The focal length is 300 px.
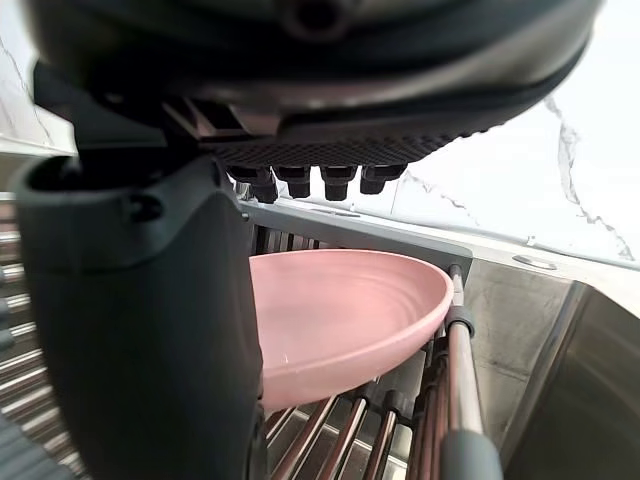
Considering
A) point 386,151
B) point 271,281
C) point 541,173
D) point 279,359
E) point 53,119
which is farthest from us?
point 53,119

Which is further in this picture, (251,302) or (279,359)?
(279,359)

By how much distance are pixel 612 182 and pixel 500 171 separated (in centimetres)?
10.1

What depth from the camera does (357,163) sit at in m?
0.076

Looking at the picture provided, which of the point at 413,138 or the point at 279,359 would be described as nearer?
the point at 413,138

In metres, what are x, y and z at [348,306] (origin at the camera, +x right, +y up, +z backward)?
(0.016, -0.041, -0.204)

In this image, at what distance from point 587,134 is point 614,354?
254mm

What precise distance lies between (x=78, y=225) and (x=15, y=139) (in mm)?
901

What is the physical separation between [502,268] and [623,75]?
0.254 metres

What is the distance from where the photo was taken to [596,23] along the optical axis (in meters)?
0.283

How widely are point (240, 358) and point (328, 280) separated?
0.173m

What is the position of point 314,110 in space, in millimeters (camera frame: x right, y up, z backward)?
(-2, 23, -52)

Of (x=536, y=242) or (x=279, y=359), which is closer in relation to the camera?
(x=279, y=359)

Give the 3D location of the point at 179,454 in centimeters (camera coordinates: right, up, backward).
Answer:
(-2.5, -3.6, -5.3)

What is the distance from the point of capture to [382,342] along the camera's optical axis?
0.275 ft

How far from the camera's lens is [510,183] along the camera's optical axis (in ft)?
1.089

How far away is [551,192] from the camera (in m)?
0.318

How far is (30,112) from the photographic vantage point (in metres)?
0.626

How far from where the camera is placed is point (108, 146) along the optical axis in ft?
0.167

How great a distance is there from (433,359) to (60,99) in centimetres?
10.9

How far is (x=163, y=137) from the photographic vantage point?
0.053 meters

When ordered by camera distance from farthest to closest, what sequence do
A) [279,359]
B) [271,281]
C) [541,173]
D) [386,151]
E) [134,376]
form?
[541,173] > [271,281] > [279,359] > [386,151] > [134,376]

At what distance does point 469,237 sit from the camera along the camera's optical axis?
34.6 cm
